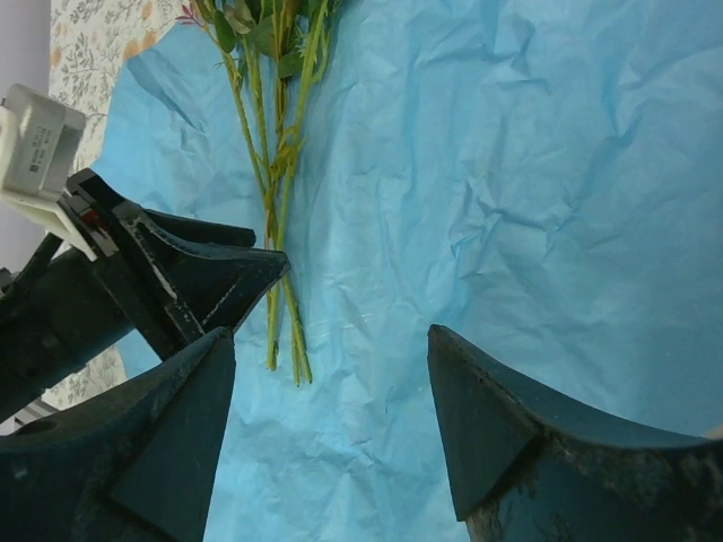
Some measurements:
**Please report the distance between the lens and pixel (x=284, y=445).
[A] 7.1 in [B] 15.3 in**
[B]

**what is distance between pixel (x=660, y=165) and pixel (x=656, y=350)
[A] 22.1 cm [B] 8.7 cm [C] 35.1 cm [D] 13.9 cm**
[B]

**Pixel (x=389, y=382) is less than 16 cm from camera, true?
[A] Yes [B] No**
[B]

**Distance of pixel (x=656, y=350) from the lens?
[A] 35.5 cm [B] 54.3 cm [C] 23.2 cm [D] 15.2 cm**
[C]

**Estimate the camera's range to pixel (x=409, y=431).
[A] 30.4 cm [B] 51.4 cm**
[A]

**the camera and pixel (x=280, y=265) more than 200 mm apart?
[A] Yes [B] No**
[A]

